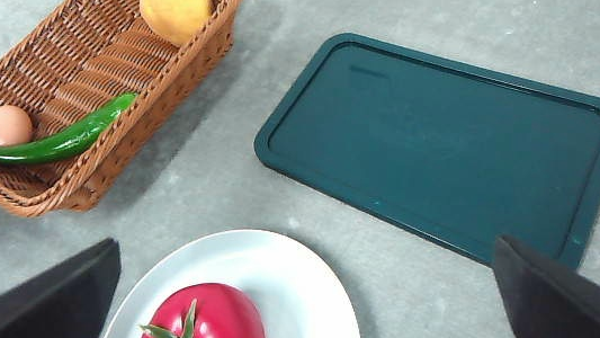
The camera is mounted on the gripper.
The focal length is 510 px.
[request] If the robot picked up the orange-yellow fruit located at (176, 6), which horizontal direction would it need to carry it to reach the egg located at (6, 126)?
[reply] left
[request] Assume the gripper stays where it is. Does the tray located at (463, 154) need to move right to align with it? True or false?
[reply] false
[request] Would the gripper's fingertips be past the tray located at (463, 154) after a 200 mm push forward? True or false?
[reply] false
